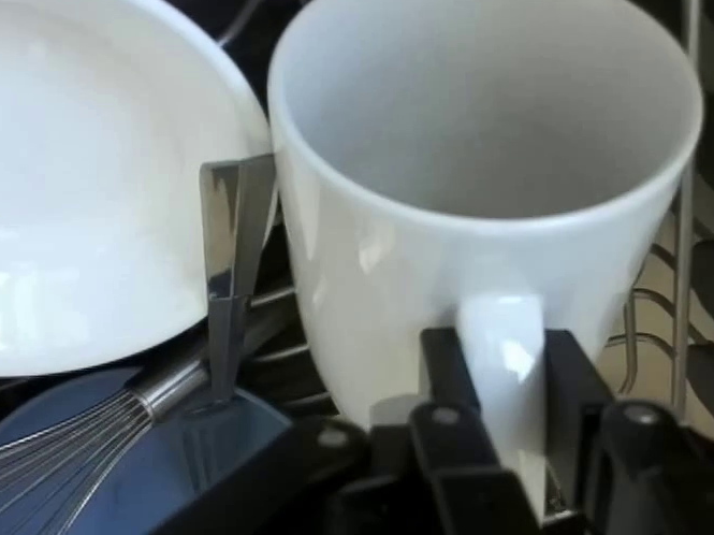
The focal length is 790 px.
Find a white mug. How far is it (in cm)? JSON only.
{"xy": [485, 96], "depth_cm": 21.1}
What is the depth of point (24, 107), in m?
0.202
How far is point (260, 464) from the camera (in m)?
0.114
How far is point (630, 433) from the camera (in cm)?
12.2
